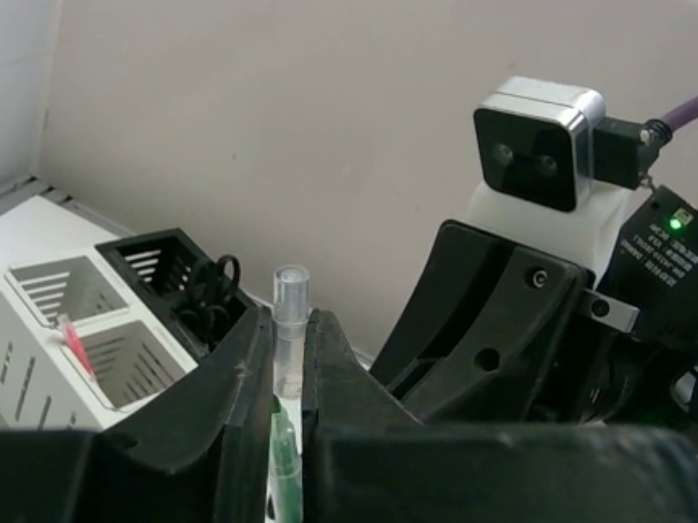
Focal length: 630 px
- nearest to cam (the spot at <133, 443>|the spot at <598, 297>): the spot at <133, 443>
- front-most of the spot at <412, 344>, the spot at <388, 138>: the spot at <412, 344>
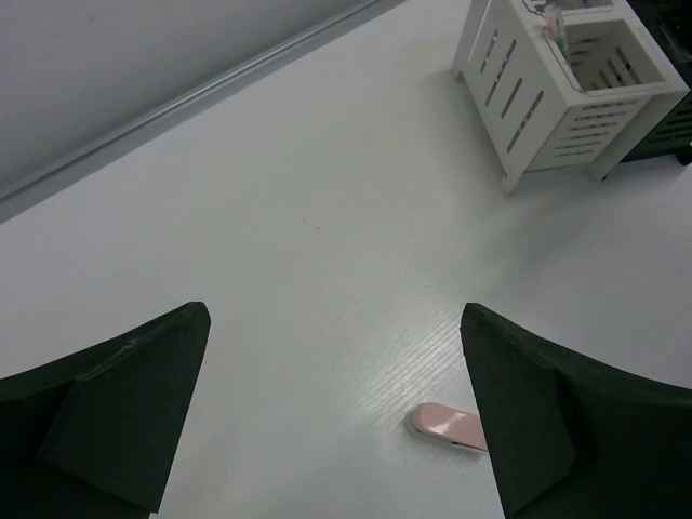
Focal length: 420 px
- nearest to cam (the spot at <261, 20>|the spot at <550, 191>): the spot at <550, 191>
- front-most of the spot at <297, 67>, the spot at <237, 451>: the spot at <237, 451>
